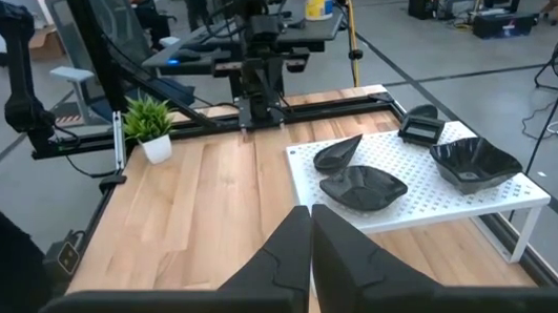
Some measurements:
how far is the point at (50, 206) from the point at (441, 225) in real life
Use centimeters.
about 222.7cm
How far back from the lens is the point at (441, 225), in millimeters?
about 589mm
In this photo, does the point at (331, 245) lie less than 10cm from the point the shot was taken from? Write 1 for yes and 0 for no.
1
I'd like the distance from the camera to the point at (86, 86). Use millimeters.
about 1808mm
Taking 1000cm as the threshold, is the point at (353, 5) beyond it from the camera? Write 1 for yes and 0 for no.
0
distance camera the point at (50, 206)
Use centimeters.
about 205.4cm
